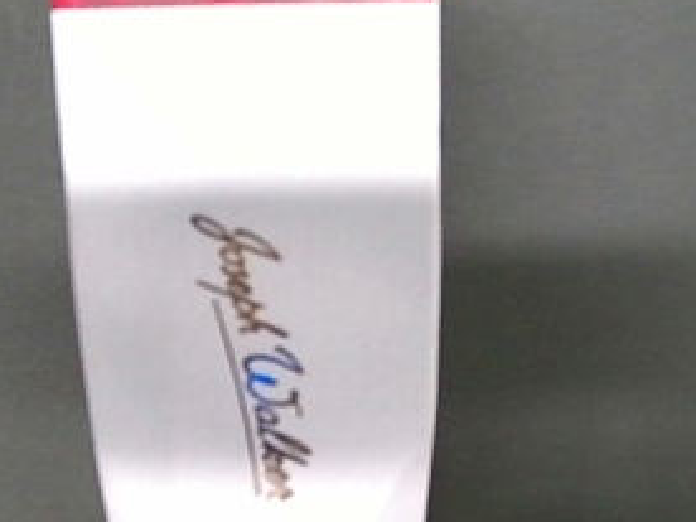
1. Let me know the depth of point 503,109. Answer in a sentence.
From the viewpoint of this photo, point 503,109 is 165 millimetres away.
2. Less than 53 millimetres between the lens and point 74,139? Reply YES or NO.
NO
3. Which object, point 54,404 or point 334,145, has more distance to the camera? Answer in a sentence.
Of point 54,404 and point 334,145, the one sitting further away is point 54,404.
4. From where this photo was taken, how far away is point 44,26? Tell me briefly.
The depth of point 44,26 is 164 millimetres.
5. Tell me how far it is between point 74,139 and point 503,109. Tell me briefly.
Point 74,139 and point 503,109 sit about 91 millimetres from each other.
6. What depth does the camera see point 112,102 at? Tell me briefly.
The photo places point 112,102 at a depth of 91 millimetres.
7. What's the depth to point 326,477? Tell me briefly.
From the lens, point 326,477 is about 99 millimetres away.
